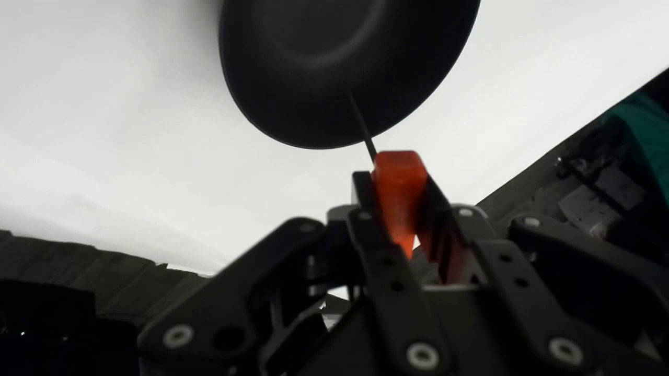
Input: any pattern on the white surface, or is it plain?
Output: plain, no pattern
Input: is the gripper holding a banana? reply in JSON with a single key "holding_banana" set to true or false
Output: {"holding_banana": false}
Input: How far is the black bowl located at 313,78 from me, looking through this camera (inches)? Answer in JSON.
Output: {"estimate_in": 12.1}
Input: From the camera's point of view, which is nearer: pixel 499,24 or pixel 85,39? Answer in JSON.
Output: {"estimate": "pixel 85,39"}
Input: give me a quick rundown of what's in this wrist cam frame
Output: A dark gripper at the bottom is holding something with an orange-red end and a thin dark shaft that reaches to a round black pan or bowl. The pan or bowl is on a plain white surface and is cut off by the top of the frame. Beyond the white surface it's mostly dark clutter, with a bit of teal at the right edge.
